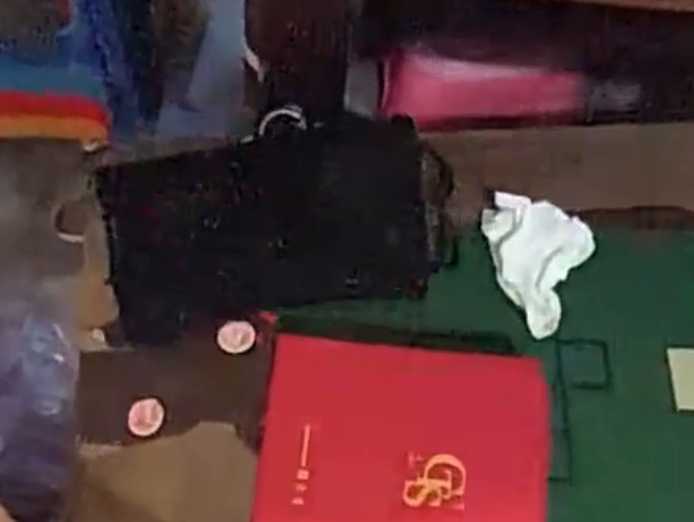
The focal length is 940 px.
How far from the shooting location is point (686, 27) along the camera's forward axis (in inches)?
21.29

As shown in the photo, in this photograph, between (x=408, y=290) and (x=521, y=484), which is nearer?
(x=521, y=484)

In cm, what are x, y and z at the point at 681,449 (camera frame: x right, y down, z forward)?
(19.2, 10.9, 54.6)

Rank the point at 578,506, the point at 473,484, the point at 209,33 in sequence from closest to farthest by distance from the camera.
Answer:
the point at 473,484
the point at 578,506
the point at 209,33

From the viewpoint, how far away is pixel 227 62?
999 millimetres

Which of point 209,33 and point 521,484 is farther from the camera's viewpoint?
point 209,33

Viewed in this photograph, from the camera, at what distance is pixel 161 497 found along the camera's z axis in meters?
0.496

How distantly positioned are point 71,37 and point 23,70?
0.078 m

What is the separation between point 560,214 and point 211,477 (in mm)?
255

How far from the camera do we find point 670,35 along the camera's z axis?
0.548m

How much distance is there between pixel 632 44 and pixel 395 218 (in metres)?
0.173

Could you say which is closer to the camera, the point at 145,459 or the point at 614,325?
the point at 145,459

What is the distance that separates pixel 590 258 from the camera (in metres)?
0.571

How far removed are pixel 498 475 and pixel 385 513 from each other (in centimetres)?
5.9

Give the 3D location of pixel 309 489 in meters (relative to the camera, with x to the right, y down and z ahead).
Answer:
(-0.019, 0.115, 0.468)

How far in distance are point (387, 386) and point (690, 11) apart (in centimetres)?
26.5

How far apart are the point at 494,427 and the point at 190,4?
0.626m

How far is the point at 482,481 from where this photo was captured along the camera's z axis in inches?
18.41

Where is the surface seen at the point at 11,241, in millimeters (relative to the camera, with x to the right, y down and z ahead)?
(-406, -24, 1115)

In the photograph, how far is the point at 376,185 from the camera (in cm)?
59.1

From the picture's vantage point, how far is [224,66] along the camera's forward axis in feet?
3.295

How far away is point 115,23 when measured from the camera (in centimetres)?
97.0

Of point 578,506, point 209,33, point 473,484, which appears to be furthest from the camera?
point 209,33
